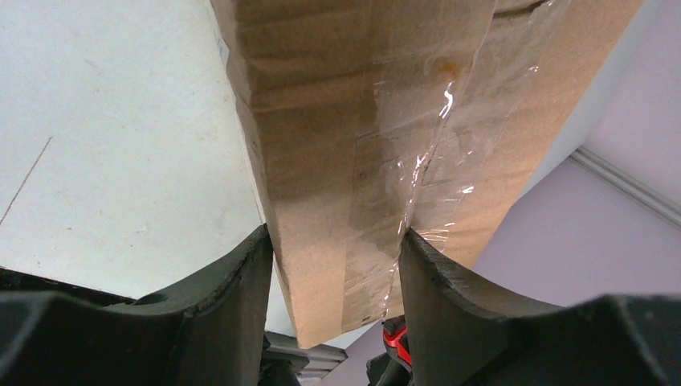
[request] Tell me the distance between the camera and the box seen at 345,145. Answer in metres. Number only.
[reply] 0.088
[request] Check: pixel 350,63 nearer than 0.1 meters to camera?
[reply] yes
[request] How far is it from pixel 129,147 over to the box seen at 345,145? Answer in metres. Number only.
[reply] 0.137
[request] Which has the larger depth value, pixel 266,241 or pixel 466,272?
[reply] pixel 266,241
[request] Say whether pixel 129,147 is located less than 0.08 meters from the camera that shot this.
[reply] no
[request] Estimate the real-world distance between pixel 350,63 and pixel 266,241. Answer in metres. Number only.
[reply] 0.077
[request] How far from the camera would you say pixel 526,90 is? Answer in metres. Number only.
[reply] 0.095
